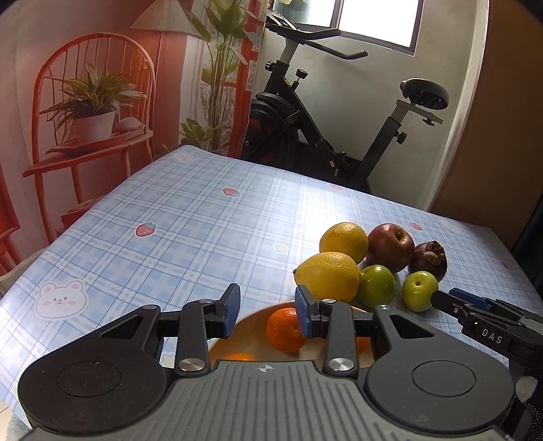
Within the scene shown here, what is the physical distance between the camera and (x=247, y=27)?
796 millimetres

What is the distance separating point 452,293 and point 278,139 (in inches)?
42.56

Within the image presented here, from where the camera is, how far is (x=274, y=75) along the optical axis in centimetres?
104.7

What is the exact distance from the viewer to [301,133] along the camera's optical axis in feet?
3.768

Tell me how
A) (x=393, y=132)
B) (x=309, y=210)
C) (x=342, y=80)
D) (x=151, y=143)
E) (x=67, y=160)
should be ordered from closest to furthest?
1. (x=309, y=210)
2. (x=67, y=160)
3. (x=151, y=143)
4. (x=393, y=132)
5. (x=342, y=80)

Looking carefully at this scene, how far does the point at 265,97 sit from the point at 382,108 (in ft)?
1.977

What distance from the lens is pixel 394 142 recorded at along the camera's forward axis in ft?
3.748

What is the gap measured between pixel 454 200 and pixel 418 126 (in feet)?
2.214

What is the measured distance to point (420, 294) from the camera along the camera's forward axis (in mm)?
234

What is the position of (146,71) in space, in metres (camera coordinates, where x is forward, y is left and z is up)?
(0.609, 0.374, 0.494)

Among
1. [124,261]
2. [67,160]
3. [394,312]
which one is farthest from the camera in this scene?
[67,160]

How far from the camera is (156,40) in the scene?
56.8cm

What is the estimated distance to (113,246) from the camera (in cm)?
26.1

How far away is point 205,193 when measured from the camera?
0.390 meters

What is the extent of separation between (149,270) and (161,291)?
1.30 inches

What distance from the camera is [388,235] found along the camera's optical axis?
0.278m

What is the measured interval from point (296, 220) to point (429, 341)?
12.30 inches

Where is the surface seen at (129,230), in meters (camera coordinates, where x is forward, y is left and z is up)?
(0.287, 0.173, -0.001)

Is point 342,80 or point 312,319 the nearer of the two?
point 312,319

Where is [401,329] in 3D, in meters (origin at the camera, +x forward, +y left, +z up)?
(0.078, -0.050, -0.037)

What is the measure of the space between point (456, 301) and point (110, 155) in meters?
0.880

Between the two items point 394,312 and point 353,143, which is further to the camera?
point 353,143
